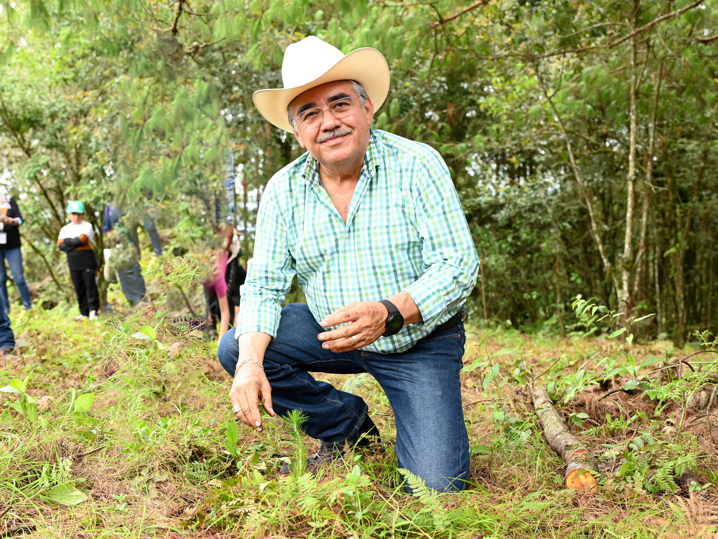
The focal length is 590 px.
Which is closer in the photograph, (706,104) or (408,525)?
(408,525)

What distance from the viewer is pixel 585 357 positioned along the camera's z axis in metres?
4.19

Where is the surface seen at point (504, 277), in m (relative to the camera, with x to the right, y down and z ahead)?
(2.52, 0.14, 10.18)

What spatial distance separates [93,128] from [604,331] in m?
8.68

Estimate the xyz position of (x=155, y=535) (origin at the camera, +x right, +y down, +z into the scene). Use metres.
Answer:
(-0.63, 0.82, 1.82)

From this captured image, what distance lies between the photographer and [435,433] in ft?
7.01

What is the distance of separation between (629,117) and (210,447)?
655cm

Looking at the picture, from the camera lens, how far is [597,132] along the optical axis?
766 cm

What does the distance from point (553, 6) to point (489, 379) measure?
202 inches

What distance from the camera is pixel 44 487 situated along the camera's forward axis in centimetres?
210

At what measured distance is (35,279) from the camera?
50.7ft

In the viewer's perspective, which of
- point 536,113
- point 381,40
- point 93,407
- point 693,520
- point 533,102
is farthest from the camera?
point 533,102

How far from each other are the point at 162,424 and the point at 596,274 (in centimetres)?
864

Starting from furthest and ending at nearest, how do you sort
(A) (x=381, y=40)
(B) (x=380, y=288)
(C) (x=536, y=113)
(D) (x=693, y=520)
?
(C) (x=536, y=113) > (A) (x=381, y=40) > (B) (x=380, y=288) > (D) (x=693, y=520)

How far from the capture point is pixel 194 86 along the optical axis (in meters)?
6.07

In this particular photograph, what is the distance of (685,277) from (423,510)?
8662 millimetres

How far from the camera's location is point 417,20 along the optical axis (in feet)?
16.0

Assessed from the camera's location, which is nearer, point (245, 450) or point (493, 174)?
point (245, 450)

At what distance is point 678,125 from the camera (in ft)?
24.8

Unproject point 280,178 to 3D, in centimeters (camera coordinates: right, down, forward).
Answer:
(-33, -39, 251)

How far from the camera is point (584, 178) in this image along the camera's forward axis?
8639 millimetres

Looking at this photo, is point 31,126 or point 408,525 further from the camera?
point 31,126

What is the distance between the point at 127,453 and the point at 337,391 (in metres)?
0.87
